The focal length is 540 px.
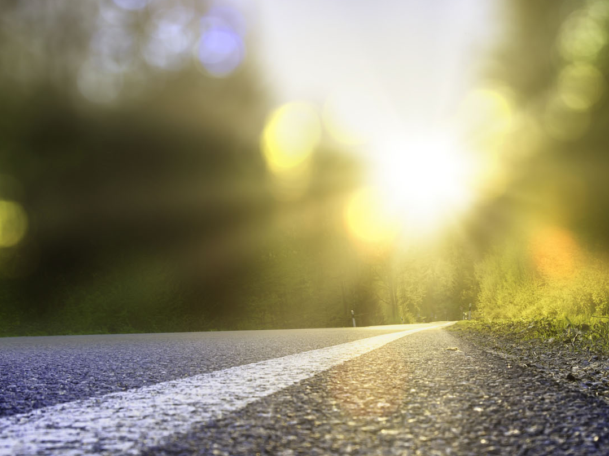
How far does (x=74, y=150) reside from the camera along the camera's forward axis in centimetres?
1436

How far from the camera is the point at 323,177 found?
67.1 ft

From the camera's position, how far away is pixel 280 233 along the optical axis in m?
18.0

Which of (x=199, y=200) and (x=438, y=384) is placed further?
(x=199, y=200)

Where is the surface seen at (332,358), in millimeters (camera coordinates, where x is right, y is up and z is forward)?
(212, -931, 3838)

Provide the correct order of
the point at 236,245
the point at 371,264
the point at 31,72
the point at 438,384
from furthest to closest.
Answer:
the point at 371,264
the point at 236,245
the point at 31,72
the point at 438,384

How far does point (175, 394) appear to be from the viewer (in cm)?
236

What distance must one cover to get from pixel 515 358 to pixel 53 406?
2.66m

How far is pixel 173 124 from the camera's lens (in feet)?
50.9

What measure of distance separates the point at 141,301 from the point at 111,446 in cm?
1294

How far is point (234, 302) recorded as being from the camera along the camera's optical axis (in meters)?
15.8

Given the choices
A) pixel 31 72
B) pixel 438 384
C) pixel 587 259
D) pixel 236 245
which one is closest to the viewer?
pixel 438 384

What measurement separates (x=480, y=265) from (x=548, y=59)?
8.66 metres

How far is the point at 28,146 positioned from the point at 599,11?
13008 mm

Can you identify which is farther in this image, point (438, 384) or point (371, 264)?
point (371, 264)

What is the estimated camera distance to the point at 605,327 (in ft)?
14.1

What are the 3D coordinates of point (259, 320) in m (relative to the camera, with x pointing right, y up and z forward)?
(-1.24, -2.71, 16.05)

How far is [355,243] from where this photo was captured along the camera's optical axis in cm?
2309

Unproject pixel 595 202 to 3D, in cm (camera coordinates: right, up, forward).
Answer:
(304, 27, 528)

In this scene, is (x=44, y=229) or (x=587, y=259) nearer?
(x=587, y=259)

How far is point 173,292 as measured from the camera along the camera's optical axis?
14614mm

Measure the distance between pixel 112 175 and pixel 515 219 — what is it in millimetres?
10767

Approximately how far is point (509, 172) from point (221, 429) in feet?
20.6
